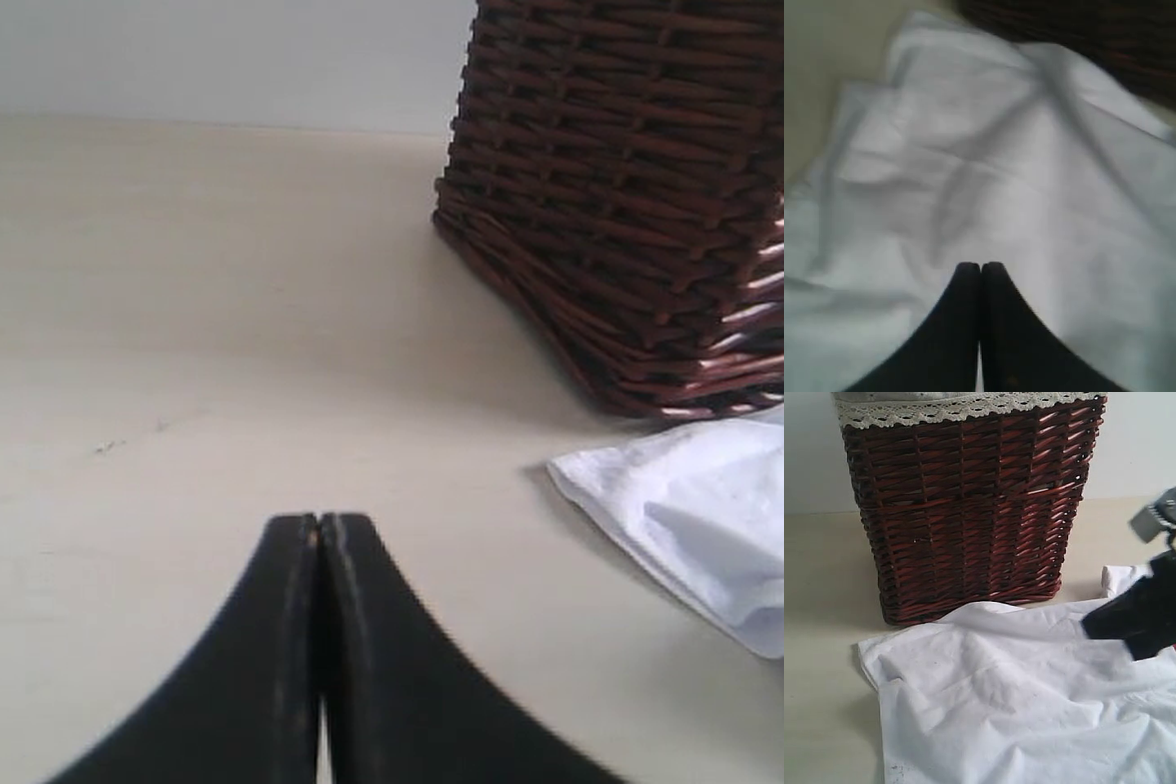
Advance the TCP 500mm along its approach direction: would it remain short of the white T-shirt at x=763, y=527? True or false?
false
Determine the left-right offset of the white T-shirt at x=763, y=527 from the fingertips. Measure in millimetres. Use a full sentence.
With respect to the gripper tips, the lateral displacement of the white T-shirt at x=763, y=527 is 184mm right.
